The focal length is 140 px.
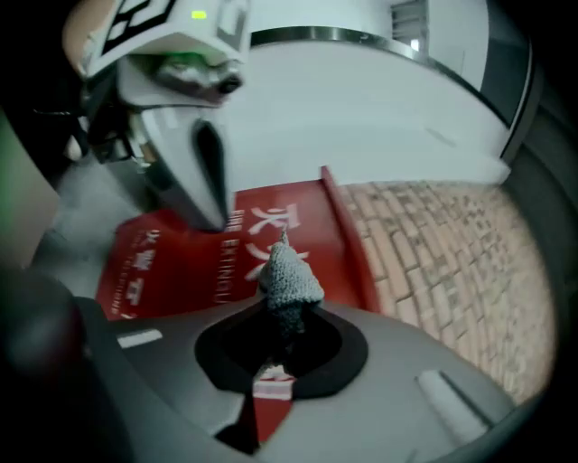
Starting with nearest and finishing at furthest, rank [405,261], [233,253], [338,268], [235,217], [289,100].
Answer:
1. [338,268]
2. [233,253]
3. [235,217]
4. [405,261]
5. [289,100]

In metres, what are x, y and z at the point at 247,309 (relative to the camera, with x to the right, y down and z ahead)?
(-0.024, 0.051, 0.075)

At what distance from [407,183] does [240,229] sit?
72.9cm

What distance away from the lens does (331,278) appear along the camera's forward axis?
16.5 cm

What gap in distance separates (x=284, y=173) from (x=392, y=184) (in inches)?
18.82

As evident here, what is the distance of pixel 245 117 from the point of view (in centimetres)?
42.2

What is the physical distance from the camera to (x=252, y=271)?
183mm

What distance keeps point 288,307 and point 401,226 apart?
510mm

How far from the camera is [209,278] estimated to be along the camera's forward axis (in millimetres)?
185

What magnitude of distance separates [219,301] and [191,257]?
101 mm

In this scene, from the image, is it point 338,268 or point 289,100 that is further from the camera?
point 289,100

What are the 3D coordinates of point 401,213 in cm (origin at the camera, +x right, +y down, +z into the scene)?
(42.6, -4.8, 42.0)

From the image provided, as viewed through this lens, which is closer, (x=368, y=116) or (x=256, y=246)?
(x=256, y=246)

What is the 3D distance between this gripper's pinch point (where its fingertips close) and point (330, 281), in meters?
0.086

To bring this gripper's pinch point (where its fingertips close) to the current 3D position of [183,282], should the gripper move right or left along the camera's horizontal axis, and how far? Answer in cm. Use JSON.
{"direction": "left", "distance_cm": 16.0}

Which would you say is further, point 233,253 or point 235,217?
point 235,217

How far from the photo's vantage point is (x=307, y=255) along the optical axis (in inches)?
7.34

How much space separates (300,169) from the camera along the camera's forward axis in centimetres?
48.9

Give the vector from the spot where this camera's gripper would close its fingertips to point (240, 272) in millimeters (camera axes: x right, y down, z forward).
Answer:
(-58, 12, 78)

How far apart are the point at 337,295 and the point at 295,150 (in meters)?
0.488

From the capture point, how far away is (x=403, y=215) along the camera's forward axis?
415 millimetres

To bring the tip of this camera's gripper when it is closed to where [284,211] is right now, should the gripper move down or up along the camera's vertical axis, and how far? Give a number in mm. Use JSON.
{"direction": "up", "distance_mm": 80}

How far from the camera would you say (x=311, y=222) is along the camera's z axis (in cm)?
21.6

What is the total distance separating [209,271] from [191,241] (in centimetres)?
8.1

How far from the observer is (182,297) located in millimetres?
171

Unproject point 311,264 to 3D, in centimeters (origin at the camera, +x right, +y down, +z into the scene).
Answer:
(3.3, 5.0, 17.9)

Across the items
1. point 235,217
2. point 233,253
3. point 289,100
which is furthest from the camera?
point 289,100
